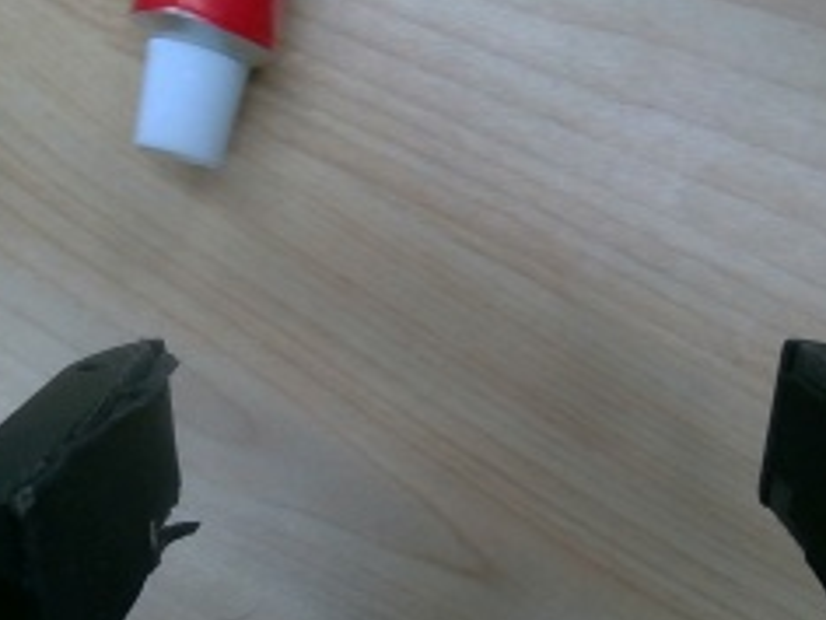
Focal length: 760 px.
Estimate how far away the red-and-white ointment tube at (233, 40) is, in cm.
10.5
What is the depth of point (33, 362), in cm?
13.4
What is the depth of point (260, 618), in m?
0.141
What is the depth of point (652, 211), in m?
0.127
